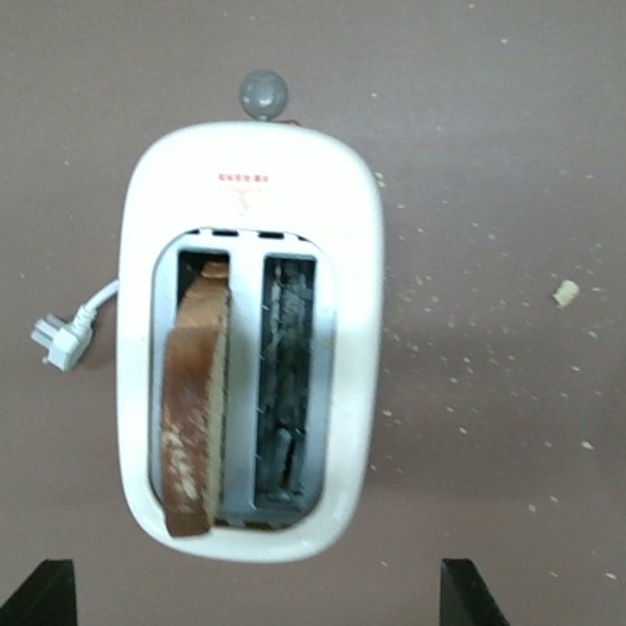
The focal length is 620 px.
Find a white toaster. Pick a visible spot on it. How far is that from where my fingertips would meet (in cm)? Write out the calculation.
Where the fingertips would meet: at (260, 573), depth ≈ 16.4 cm
White toaster: at (249, 189), depth ≈ 28.4 cm
Ahead = object depth - fingertip depth = 28.4 - 16.4 = 12.0 cm
Right of the fingertips ≈ -1.2 cm
Down from the fingertips ≈ -13.1 cm
Distance = √(ahead² + right² + down²) = √(12.0² + (-1.2)² + (-13.1)²) = 17.8 cm
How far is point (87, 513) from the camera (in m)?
0.496
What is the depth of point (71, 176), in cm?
44.9
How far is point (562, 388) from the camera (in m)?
0.454
